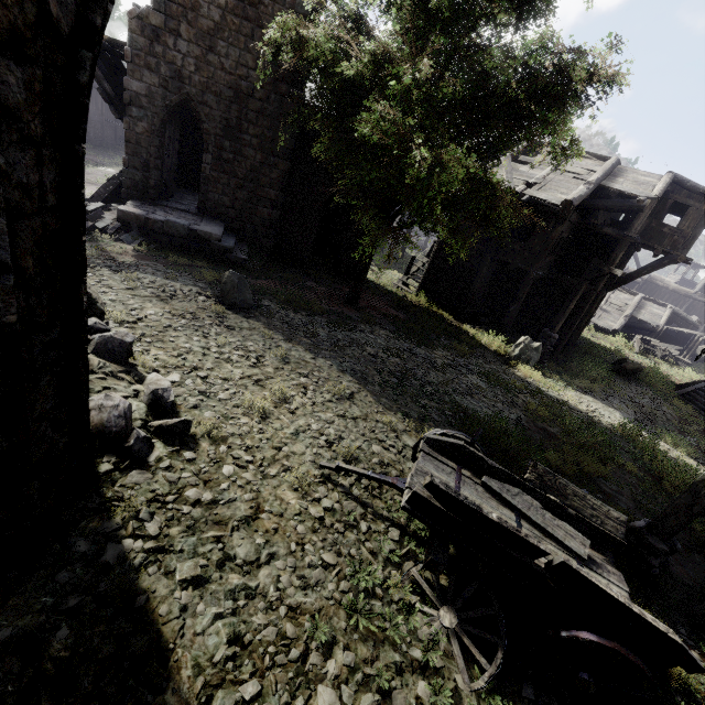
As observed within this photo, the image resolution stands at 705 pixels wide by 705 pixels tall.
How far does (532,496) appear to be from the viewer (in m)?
5.08

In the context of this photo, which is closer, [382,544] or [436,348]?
[382,544]

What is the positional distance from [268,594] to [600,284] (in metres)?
19.8

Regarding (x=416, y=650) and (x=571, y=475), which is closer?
(x=416, y=650)

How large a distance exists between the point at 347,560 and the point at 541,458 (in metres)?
5.81

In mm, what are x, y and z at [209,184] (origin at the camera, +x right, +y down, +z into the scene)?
(-5881, -6925, 14531)

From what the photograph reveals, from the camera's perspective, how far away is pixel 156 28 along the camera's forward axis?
11844mm

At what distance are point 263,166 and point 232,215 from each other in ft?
7.91

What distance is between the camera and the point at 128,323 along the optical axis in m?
7.10

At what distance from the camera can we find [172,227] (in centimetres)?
1295

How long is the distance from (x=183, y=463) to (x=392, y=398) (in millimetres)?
4894

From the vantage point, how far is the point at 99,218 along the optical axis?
1241cm

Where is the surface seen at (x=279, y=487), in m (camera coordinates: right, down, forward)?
(-0.98, 1.80, 4.71)

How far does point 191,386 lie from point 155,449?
1.63 metres

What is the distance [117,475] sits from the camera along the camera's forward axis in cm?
399

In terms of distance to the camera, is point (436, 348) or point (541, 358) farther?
point (541, 358)

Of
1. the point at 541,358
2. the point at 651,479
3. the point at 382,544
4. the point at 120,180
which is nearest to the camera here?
the point at 382,544

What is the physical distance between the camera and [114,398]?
437 centimetres

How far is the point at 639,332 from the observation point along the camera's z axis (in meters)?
32.4

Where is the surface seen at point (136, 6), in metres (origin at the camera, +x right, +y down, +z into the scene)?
(-7.32, -11.71, 11.91)

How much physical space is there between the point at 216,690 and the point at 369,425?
4596 mm

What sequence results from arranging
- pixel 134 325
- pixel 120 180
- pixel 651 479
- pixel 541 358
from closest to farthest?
pixel 134 325 < pixel 651 479 < pixel 120 180 < pixel 541 358

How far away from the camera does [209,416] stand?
543 centimetres
